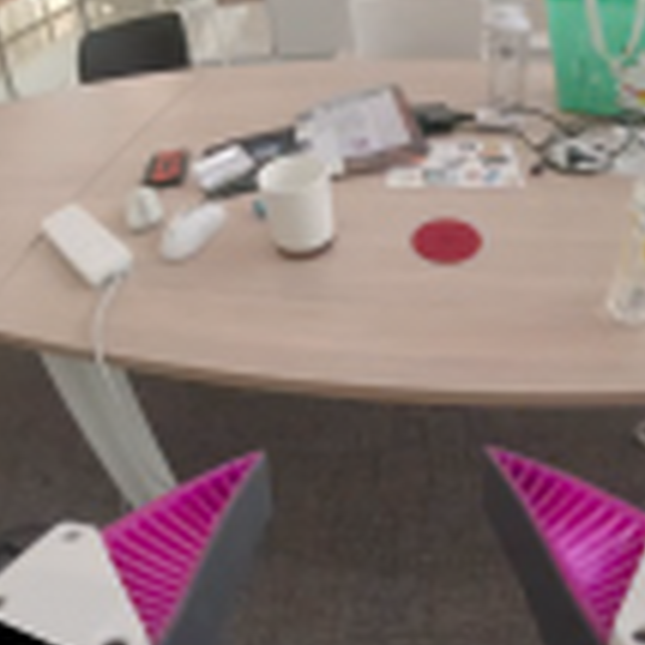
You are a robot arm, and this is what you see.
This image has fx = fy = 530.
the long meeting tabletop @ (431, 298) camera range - 23.8 in.
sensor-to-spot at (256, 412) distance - 56.3 in.
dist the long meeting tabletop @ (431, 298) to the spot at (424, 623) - 30.3 in.
